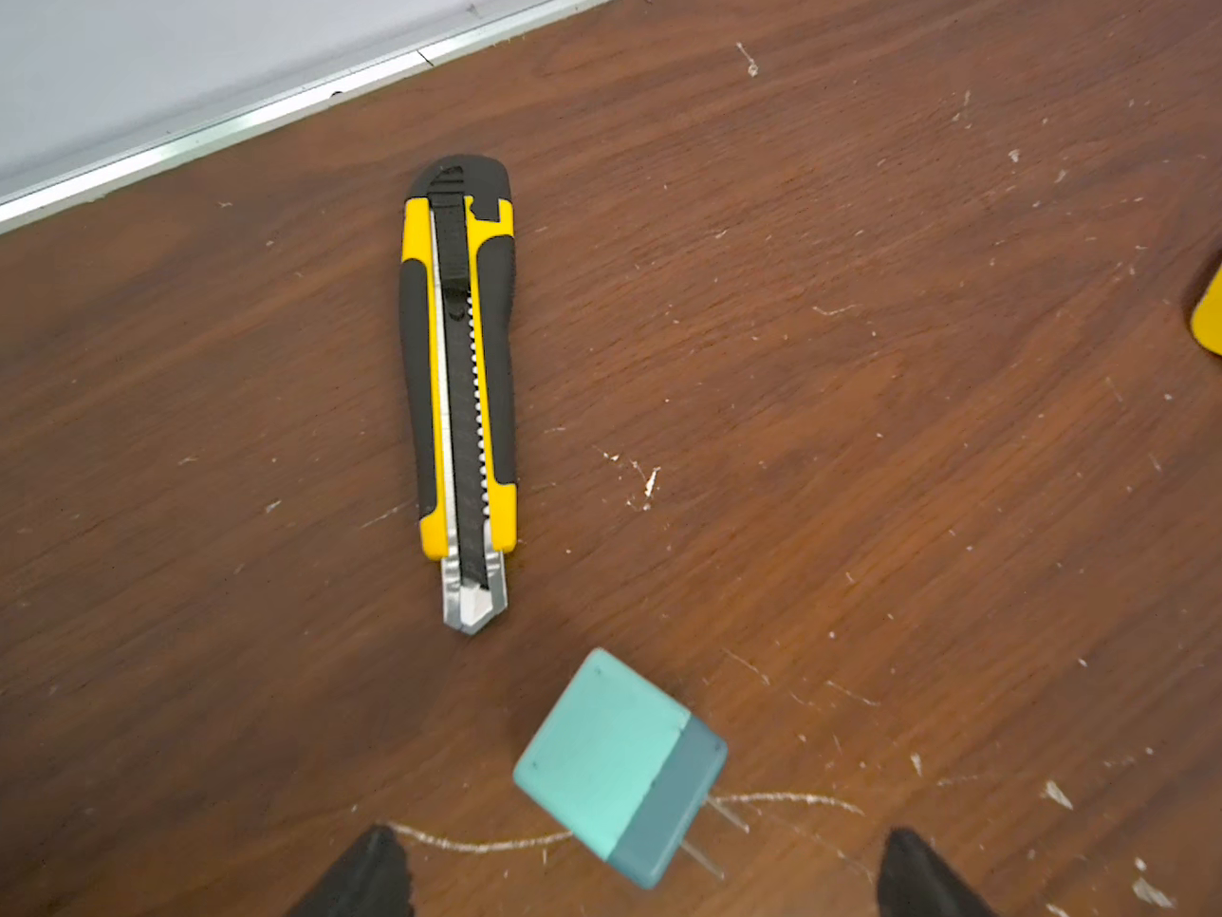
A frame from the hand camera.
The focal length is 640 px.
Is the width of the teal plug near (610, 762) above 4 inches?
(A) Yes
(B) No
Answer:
B
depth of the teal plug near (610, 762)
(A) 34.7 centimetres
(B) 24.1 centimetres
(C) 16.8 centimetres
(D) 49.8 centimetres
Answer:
C
